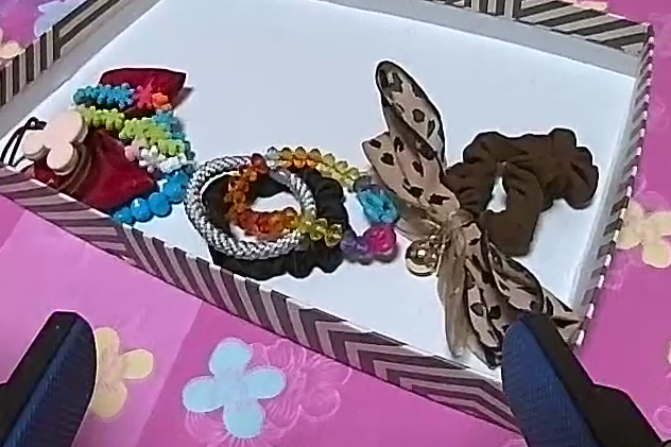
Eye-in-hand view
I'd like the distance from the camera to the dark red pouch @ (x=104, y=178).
0.304 m

